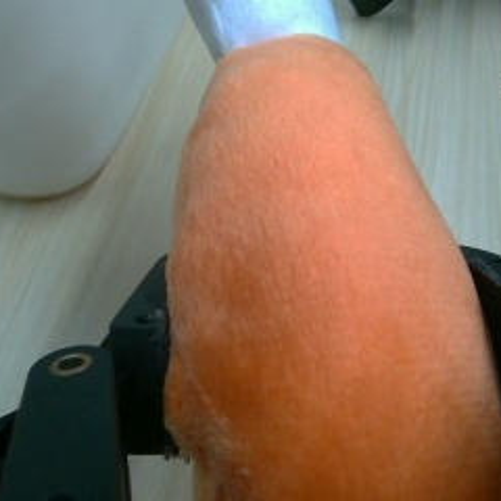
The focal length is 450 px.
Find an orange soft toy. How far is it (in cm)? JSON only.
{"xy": [330, 393], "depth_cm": 6.1}
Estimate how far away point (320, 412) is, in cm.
6.0
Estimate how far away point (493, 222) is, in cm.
23.6
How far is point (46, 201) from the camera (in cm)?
18.8
